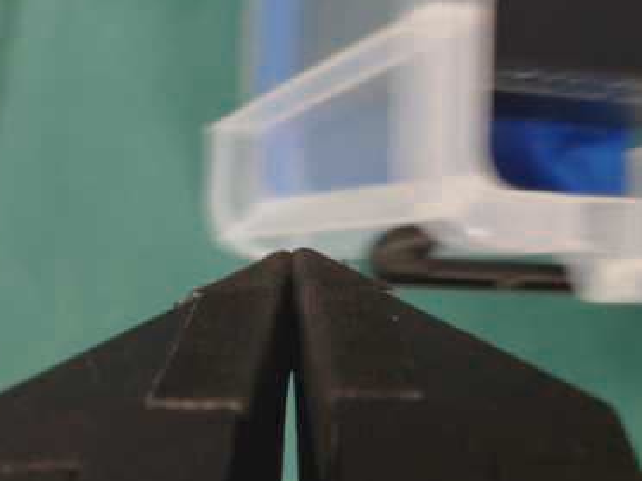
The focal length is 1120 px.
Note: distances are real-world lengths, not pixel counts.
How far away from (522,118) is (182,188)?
0.126 metres

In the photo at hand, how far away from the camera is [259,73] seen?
15.68 inches

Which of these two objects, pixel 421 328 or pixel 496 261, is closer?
pixel 421 328

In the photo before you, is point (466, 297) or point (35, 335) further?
point (466, 297)

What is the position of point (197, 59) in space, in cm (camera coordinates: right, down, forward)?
(-4.4, -6.5, 40.1)

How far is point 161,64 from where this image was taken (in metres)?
0.396

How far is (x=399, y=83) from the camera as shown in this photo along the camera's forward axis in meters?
0.263

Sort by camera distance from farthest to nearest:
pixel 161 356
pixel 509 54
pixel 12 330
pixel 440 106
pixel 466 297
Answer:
pixel 466 297 → pixel 12 330 → pixel 509 54 → pixel 440 106 → pixel 161 356

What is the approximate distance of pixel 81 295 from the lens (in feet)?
1.252

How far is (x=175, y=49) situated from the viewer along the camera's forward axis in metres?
0.398

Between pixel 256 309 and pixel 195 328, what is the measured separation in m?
0.010

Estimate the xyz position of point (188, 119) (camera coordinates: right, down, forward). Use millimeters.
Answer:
(-47, -43, 399)

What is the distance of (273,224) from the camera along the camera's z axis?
1.192 feet

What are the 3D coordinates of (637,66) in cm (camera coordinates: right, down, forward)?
(9.4, -5.2, 33.5)

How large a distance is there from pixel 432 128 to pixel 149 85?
6.54 inches

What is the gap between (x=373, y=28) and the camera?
11.28 inches

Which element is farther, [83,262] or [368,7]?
[83,262]

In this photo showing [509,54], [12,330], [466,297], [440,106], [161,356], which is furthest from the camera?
[466,297]

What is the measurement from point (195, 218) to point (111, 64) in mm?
61

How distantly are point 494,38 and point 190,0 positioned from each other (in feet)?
0.433

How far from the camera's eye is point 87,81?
1.262 ft

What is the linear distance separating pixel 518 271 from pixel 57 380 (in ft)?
0.847

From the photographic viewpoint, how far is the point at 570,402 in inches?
3.55
